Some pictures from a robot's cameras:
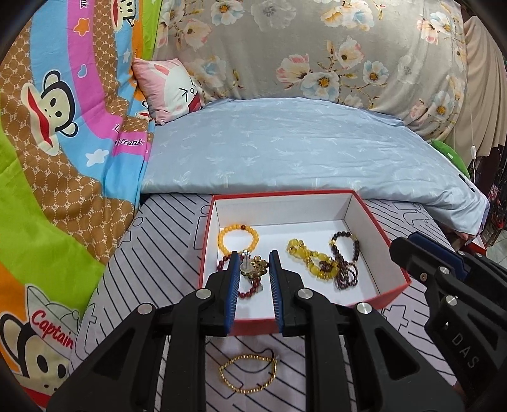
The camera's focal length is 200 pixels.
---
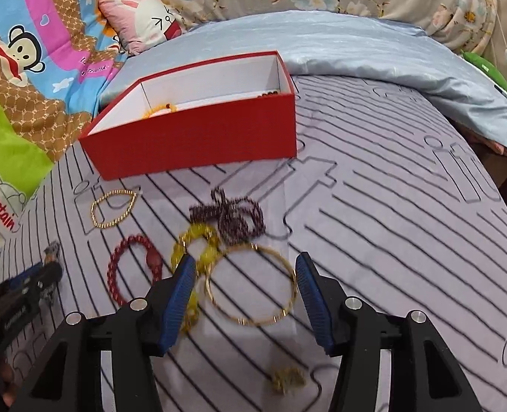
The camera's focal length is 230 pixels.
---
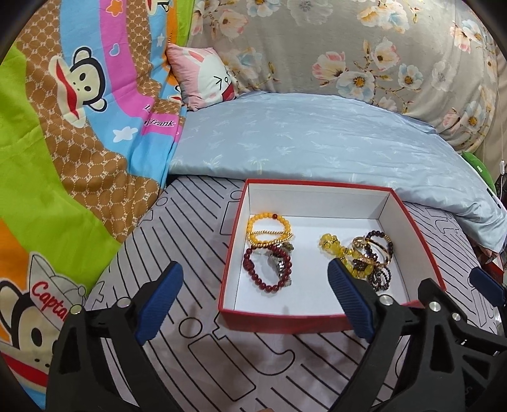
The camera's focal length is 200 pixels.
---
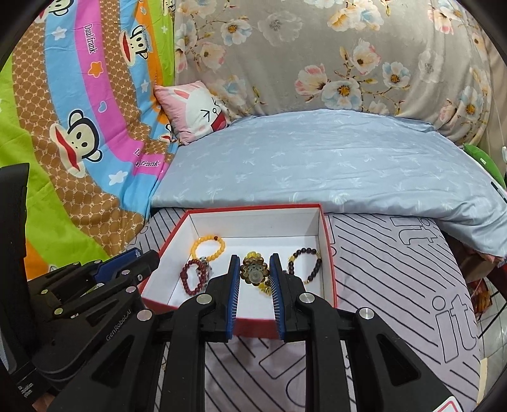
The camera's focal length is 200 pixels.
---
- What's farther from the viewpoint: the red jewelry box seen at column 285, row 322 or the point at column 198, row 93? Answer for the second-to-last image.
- The point at column 198, row 93 is further.
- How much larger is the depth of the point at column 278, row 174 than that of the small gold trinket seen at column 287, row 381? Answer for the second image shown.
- 4.2 inches, approximately.
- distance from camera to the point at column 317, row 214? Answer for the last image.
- That's 11.7 inches.
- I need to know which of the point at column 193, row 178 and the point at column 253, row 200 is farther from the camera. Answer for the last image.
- My answer is the point at column 193, row 178.
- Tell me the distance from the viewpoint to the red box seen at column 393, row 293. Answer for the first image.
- It's about 6.0 inches away.
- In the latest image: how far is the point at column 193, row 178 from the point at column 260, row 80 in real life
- Approximately 29.2 inches.
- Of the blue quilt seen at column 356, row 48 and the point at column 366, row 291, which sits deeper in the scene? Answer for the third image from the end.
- I'd go with the blue quilt seen at column 356, row 48.
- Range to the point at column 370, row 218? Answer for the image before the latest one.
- I'd say 11.2 inches.
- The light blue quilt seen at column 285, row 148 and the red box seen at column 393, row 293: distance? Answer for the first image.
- roughly 16.2 inches
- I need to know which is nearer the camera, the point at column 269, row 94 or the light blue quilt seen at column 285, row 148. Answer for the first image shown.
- The nearer one is the light blue quilt seen at column 285, row 148.
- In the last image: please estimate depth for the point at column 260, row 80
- About 34.5 inches from the camera.
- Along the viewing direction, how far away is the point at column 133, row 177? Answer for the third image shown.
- It's 13.9 inches away.
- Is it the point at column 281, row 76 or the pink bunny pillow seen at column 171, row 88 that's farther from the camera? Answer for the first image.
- My answer is the point at column 281, row 76.
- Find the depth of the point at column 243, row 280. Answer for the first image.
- Close to 9.5 inches.
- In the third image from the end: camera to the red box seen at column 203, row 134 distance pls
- It's about 7.6 inches away.
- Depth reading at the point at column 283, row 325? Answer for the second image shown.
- Roughly 4.9 inches.
